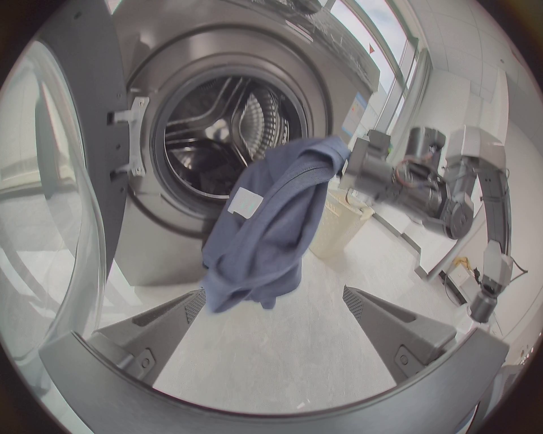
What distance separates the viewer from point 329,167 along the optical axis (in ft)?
0.49

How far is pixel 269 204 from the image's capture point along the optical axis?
0.501 ft

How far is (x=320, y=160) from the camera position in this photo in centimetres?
15.1

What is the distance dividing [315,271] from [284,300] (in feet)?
0.90

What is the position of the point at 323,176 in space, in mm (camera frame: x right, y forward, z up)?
(55, 147, 42)

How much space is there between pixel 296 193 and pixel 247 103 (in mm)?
490

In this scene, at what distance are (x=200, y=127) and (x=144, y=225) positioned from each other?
14.02 inches

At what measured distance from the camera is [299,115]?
261 mm

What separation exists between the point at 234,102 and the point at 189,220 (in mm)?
414

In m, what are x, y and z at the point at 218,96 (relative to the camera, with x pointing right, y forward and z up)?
(-0.171, 0.378, 0.391)

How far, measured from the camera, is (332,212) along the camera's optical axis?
28.10 inches

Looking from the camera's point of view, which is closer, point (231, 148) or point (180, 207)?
point (180, 207)

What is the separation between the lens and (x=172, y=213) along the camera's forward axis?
0.905 feet

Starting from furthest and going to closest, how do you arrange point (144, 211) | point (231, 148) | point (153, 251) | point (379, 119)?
point (379, 119) > point (231, 148) > point (153, 251) > point (144, 211)

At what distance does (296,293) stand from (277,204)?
56.4 cm

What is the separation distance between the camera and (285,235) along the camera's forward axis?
158 millimetres

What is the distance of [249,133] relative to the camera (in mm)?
514

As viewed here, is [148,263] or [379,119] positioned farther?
[379,119]

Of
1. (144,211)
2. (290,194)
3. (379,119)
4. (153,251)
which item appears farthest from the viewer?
(379,119)

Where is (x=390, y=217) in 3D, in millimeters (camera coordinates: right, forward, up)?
(1835, 1872, -26)

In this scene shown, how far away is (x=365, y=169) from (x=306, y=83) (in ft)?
0.71

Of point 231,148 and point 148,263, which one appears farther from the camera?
point 231,148

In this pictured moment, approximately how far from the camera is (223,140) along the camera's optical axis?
48.0 centimetres
